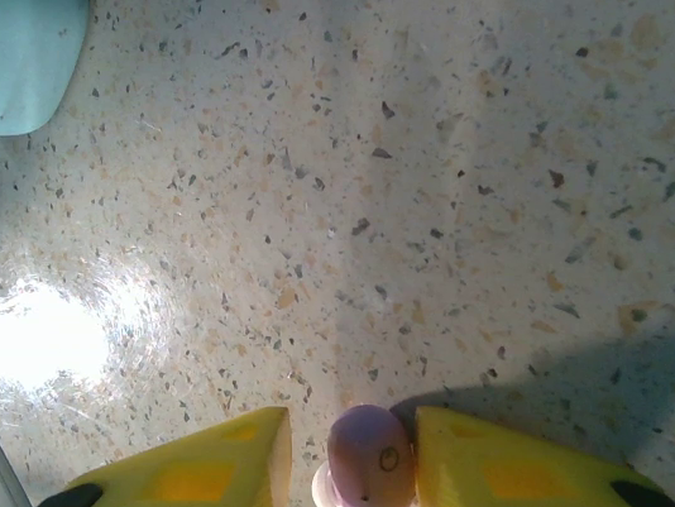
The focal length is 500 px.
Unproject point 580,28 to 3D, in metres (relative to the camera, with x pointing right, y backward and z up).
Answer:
(0.035, -0.070, 0.032)

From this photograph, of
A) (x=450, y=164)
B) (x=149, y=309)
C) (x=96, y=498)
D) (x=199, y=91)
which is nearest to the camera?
(x=96, y=498)

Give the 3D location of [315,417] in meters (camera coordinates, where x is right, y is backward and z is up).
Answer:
(-0.005, -0.108, -0.036)

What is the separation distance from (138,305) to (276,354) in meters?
0.05

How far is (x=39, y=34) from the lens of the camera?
4.61 inches

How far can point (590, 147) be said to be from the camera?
0.07 meters

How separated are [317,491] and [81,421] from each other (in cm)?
10.0

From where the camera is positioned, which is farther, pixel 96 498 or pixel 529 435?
pixel 529 435

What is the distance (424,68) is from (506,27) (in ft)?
0.05

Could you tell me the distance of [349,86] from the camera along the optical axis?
0.09 metres

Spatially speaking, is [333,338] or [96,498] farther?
[333,338]

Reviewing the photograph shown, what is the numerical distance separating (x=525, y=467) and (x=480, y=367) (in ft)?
0.06

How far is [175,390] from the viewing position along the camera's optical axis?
0.13 meters

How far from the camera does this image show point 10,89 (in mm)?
123

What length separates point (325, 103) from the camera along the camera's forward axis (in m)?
0.09

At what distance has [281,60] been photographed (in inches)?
3.87

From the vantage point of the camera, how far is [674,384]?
0.231ft

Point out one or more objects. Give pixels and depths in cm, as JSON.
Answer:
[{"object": "tiny purple earbud", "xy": [370, 481], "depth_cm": 8.7}, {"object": "table", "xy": [444, 192], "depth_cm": 8.4}]
